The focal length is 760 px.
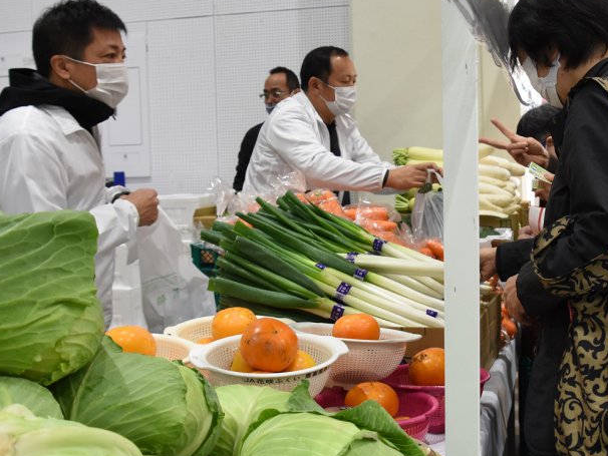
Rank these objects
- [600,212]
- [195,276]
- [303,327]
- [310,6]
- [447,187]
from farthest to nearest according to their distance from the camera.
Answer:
1. [310,6]
2. [195,276]
3. [303,327]
4. [600,212]
5. [447,187]

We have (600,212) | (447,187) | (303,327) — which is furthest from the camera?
(303,327)

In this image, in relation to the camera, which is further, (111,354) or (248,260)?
(248,260)

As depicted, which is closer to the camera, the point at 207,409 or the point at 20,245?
the point at 20,245

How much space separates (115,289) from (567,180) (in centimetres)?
374

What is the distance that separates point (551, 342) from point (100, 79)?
1.99 m

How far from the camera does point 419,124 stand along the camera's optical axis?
5.88 m

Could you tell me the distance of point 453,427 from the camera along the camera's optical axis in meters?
1.11

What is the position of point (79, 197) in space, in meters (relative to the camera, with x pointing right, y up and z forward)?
(-0.83, 0.11, 2.90)

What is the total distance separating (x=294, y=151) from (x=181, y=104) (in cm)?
311

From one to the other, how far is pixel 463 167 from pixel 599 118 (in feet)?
2.60

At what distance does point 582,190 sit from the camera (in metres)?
1.71

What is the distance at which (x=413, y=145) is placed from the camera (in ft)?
19.6

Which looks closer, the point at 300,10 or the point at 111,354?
the point at 111,354

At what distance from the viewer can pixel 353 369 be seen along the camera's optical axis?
70.9 inches

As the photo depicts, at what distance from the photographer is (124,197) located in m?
3.10

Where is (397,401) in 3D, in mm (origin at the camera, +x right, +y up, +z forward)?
(211, -390, 1701)

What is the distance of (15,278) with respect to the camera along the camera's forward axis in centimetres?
66

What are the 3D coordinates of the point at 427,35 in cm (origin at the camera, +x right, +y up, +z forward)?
(95, 147, 581)

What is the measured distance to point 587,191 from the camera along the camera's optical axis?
66.5 inches

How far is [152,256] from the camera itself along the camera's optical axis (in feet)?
12.0

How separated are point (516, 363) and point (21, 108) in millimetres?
2060

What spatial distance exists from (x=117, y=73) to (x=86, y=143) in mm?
329
